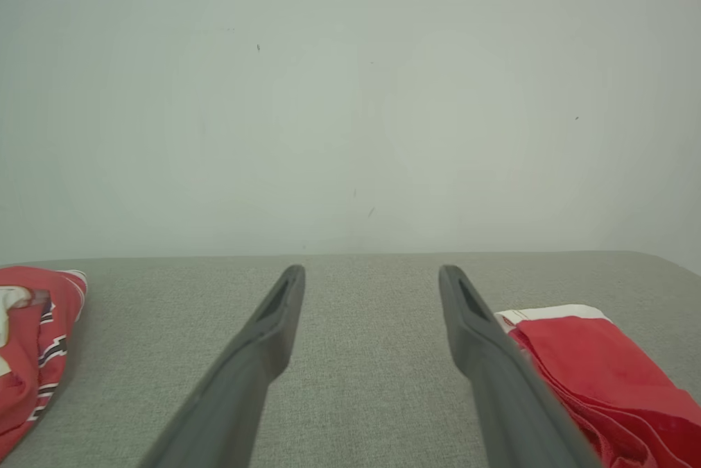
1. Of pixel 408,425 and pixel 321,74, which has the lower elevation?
pixel 408,425
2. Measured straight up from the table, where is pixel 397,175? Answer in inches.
2.2
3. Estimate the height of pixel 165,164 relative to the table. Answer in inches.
2.5
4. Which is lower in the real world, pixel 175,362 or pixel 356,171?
pixel 175,362
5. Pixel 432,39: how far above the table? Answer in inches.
10.5
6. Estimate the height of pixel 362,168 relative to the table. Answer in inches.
2.6
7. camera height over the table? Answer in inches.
7.9
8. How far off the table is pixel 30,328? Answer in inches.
1.3
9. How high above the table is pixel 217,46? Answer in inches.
8.9
